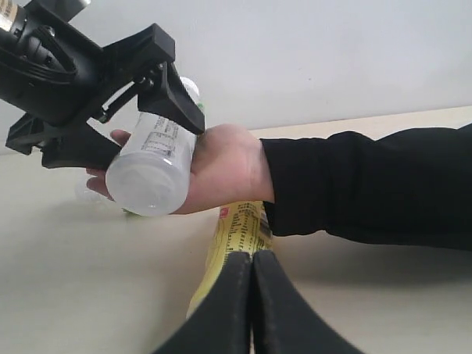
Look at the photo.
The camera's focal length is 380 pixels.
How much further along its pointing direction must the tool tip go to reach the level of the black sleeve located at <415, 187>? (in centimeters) 16.7 centimeters along the approach axis.
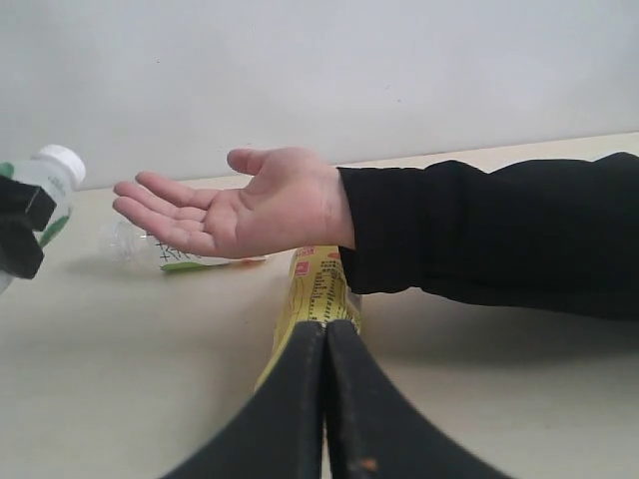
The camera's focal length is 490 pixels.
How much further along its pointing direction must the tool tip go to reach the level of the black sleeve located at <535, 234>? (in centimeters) 15.5 centimeters along the approach axis.
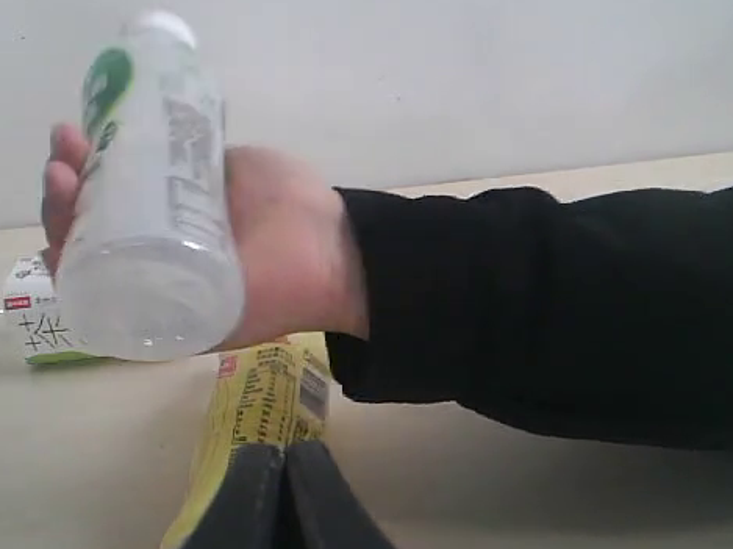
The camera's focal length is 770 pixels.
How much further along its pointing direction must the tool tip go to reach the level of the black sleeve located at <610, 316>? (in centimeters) 14.5 centimeters along the approach axis.
